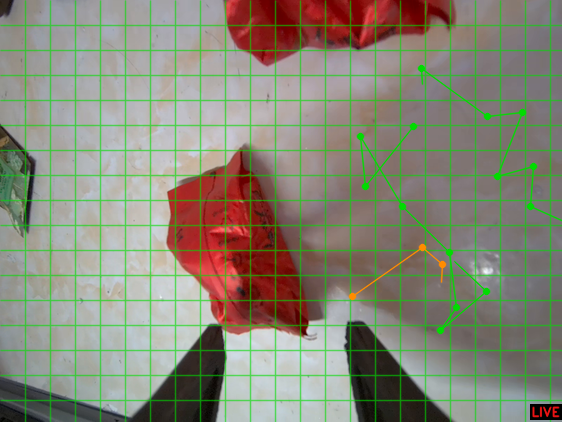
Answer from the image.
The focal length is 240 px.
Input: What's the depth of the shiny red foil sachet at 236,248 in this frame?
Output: 9.9 cm.
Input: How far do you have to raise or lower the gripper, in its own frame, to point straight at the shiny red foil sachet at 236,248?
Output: Around 2.9 cm up, I think.
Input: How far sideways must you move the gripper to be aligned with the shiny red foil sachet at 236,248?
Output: About 2.0 cm to the left, I think.
